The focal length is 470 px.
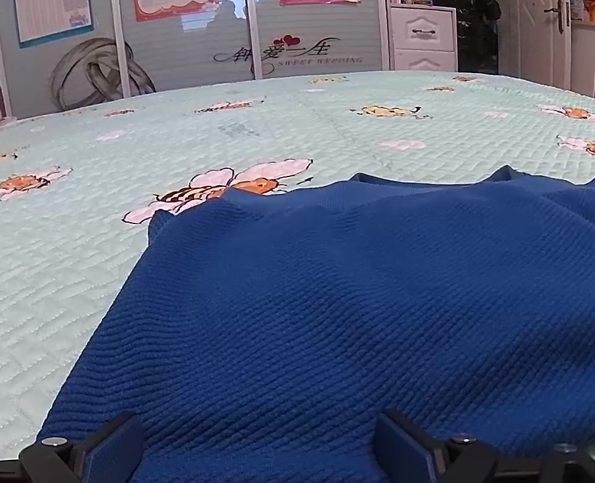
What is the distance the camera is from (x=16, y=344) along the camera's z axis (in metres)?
0.200

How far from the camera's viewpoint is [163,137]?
26.25 inches

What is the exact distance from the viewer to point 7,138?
3.270 ft

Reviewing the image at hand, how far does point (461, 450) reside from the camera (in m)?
0.093

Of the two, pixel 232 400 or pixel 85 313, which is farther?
pixel 85 313

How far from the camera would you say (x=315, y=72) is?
7.625 ft

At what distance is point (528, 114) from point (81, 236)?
79.8 cm

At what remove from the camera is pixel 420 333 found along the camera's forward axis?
0.561 ft

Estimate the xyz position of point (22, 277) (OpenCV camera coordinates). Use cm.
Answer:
(-18.2, 1.9, 27.1)

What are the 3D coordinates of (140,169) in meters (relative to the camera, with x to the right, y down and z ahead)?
(-0.173, -0.083, 0.497)

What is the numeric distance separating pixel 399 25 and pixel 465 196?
2.327 m

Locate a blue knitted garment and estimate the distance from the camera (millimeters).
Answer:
(391, 309), 182 millimeters

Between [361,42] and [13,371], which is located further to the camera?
[361,42]

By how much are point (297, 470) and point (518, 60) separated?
3.437 m

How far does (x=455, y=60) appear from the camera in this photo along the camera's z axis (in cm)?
237.1

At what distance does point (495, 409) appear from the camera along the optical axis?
143 millimetres

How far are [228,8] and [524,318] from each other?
2350mm

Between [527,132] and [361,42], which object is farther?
[361,42]
